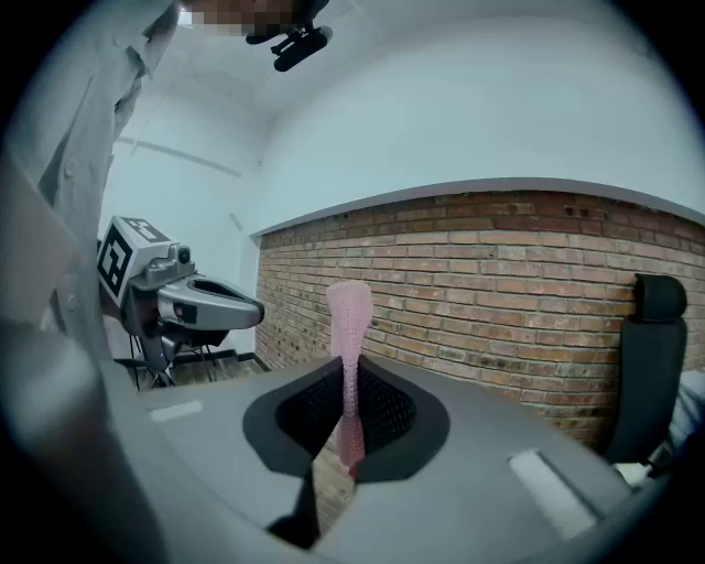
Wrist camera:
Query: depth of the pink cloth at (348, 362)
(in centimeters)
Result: ~9.7 cm
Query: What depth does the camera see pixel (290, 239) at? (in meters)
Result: ~1.353 m
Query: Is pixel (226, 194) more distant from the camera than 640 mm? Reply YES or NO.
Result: YES
